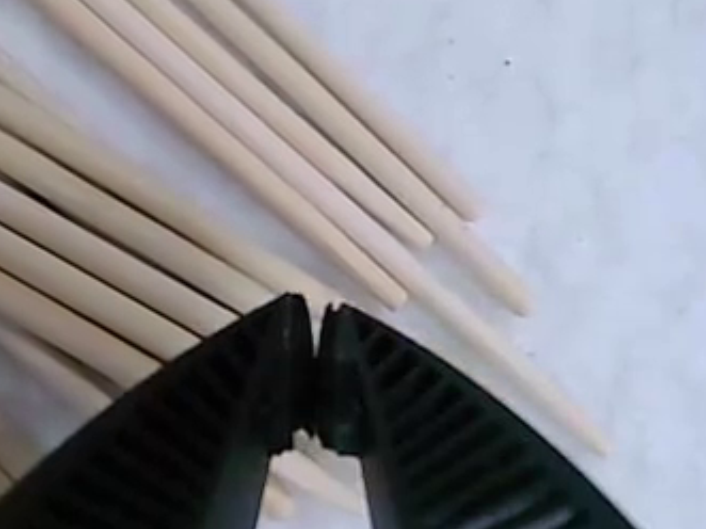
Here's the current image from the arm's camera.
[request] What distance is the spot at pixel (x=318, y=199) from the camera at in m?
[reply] around 0.169 meters
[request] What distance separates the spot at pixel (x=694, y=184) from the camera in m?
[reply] around 0.197 meters
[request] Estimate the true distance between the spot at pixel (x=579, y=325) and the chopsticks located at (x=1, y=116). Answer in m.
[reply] around 0.110 meters
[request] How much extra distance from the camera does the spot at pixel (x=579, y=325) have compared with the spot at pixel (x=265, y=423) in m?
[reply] around 0.067 meters
